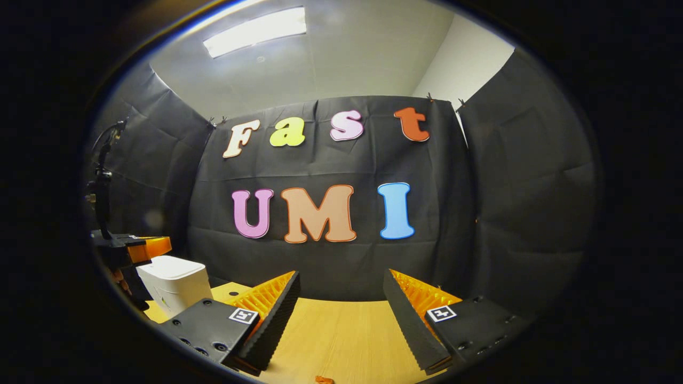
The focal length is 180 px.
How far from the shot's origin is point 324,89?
2149 millimetres

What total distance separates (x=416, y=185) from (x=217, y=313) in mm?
891

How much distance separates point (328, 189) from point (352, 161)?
20.4 centimetres

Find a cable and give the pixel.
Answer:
(108, 129)

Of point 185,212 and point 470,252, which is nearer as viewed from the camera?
point 470,252

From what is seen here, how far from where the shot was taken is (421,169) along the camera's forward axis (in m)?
0.81

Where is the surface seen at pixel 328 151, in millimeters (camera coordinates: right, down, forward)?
(-42, -352, 899)

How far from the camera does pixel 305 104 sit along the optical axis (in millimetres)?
1026

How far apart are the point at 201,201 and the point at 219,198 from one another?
0.682 feet

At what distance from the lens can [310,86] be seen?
6.755ft

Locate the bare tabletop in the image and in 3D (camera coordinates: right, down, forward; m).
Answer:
[341, 336], at (0.015, 0.467, 0.423)

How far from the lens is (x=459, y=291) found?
684 millimetres

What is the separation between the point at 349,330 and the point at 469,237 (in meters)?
0.77

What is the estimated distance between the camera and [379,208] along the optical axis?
80.5 cm

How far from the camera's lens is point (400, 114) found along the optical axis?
0.90m

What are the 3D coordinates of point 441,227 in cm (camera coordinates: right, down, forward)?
(50.7, 10.2, 74.9)

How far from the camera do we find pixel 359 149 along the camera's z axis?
0.88 metres

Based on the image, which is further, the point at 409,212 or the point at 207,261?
the point at 207,261

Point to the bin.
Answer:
(172, 282)

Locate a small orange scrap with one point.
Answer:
(323, 380)

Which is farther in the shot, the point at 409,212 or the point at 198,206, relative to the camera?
the point at 198,206
